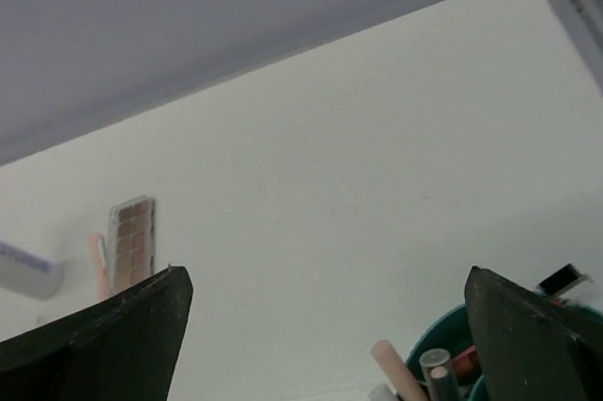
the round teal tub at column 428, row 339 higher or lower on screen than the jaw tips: lower
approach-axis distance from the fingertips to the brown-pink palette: 23.2 cm
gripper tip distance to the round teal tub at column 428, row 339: 16.5 cm
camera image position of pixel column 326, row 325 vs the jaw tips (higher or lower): lower
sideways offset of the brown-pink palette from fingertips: left by 21.5 cm
